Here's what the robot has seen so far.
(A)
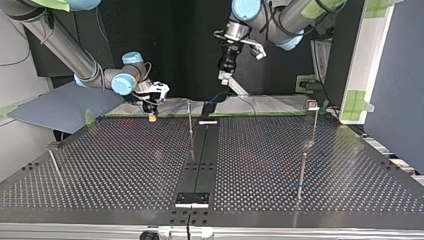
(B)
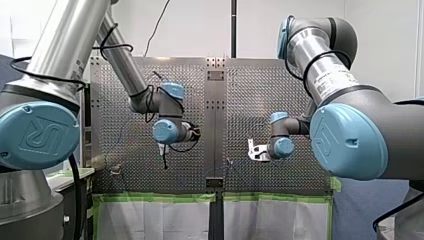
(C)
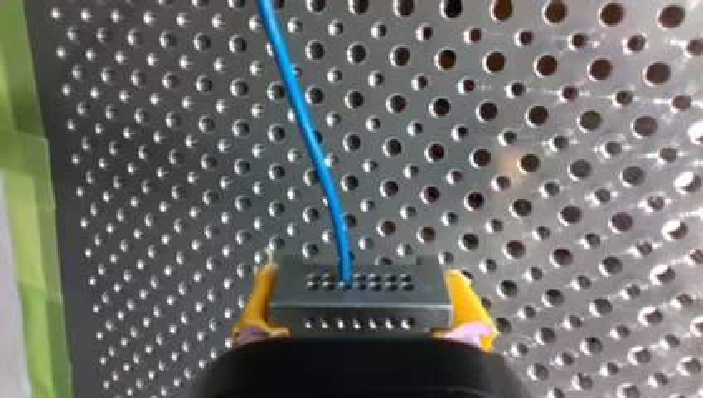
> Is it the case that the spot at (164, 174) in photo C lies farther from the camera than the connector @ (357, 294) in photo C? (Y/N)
Y
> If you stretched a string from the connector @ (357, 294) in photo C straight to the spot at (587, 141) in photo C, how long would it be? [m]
0.14 meters
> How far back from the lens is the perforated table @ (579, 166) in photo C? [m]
0.21 meters
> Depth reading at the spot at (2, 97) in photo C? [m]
0.30 meters
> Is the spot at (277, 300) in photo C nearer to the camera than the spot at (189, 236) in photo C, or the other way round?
The spot at (277, 300) in photo C
